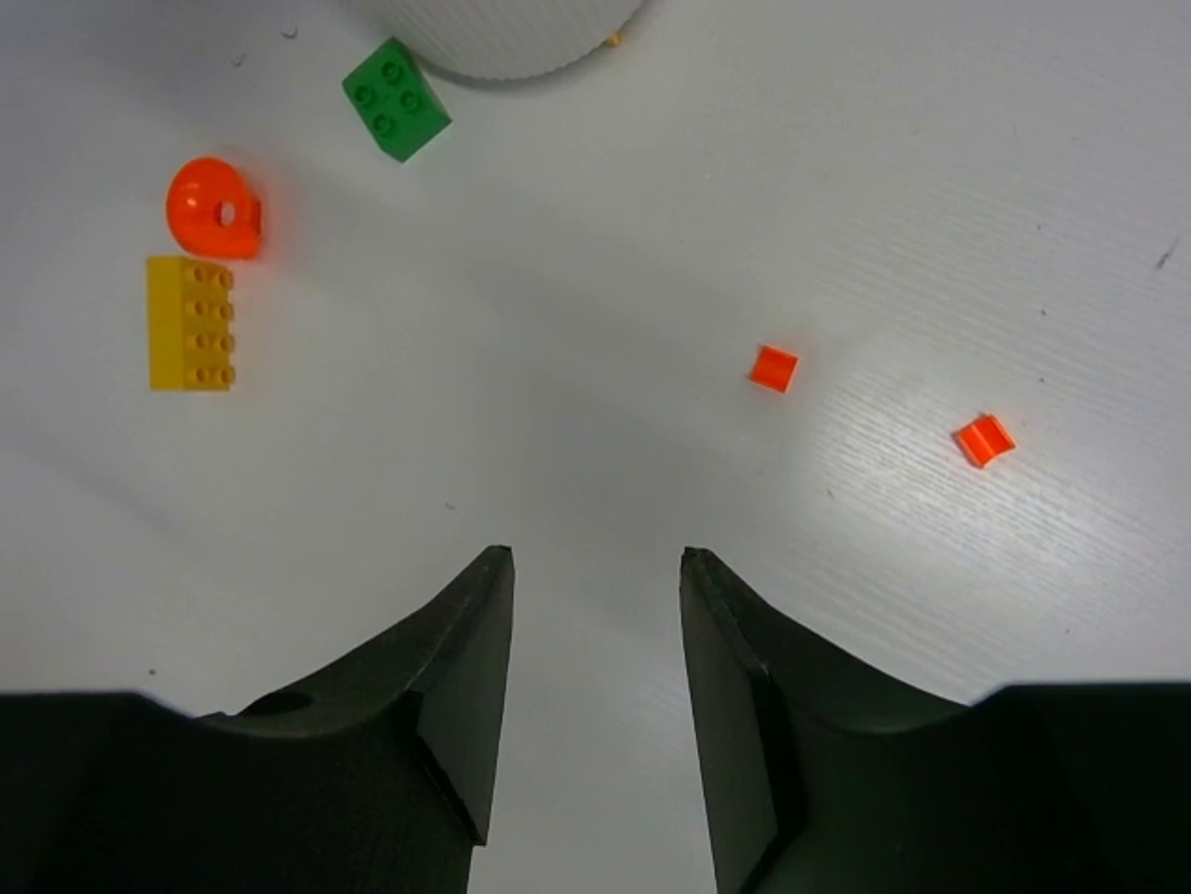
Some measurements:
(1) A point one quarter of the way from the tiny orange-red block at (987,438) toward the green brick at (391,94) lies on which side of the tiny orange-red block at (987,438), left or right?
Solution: Left.
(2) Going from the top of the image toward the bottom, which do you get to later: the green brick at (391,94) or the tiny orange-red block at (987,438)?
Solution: The tiny orange-red block.
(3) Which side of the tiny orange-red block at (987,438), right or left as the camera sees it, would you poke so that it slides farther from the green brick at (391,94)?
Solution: Left.
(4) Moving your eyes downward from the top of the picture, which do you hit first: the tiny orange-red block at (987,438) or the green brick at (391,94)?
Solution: The green brick.
